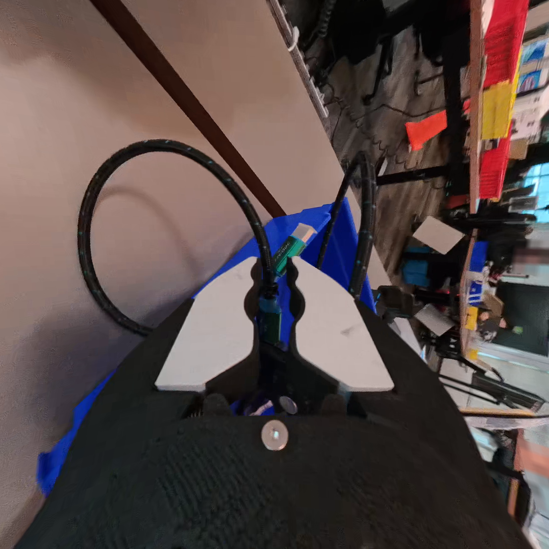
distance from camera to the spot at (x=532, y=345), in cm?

Approximately 493.9 cm.

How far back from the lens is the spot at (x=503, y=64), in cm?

The camera is 100.0 cm from the spot at (x=503, y=64).

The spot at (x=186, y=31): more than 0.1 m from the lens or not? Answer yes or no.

Yes.

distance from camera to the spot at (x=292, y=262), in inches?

Looks like 4.7 in.

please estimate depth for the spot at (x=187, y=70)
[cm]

Somewhere near 20.6 cm.

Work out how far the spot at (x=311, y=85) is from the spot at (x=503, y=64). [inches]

~34.1 in

